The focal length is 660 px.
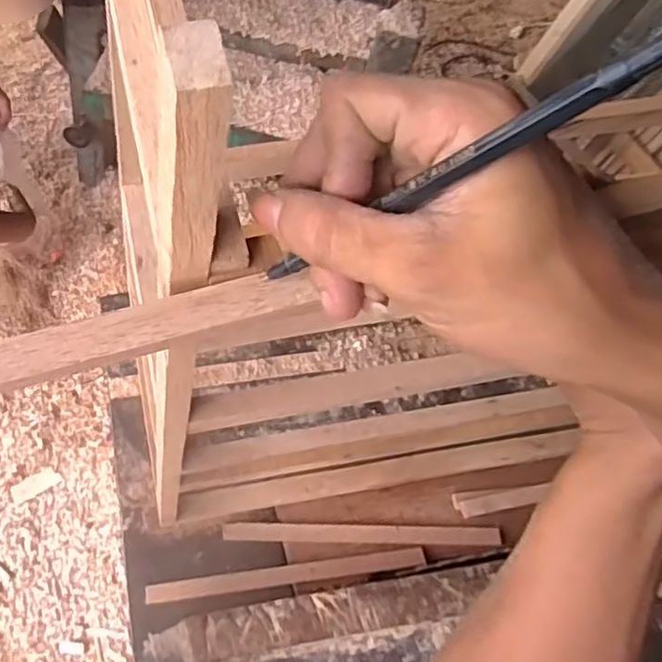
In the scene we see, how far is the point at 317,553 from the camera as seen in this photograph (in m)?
0.751

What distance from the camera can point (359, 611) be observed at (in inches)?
26.59

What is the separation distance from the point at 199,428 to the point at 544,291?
271 millimetres

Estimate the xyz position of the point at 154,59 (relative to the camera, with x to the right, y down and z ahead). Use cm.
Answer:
(-8.1, -12.4, 27.7)

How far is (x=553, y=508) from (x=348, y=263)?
0.506 feet

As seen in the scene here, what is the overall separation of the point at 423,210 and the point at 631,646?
203 millimetres

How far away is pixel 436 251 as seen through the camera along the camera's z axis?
0.193 meters

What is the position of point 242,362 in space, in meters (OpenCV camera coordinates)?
(-0.119, 0.034, 0.834)

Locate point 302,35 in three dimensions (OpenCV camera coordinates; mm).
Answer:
(-56, -530, 1137)

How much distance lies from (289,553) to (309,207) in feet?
1.985

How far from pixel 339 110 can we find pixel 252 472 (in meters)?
0.437

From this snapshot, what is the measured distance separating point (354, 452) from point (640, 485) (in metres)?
0.338

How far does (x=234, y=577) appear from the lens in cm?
71.9

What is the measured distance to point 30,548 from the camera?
125.0 centimetres

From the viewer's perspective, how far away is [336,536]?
76.2 centimetres

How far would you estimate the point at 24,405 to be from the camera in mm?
1306

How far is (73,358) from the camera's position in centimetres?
21.5

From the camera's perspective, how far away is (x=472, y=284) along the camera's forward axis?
19.3cm
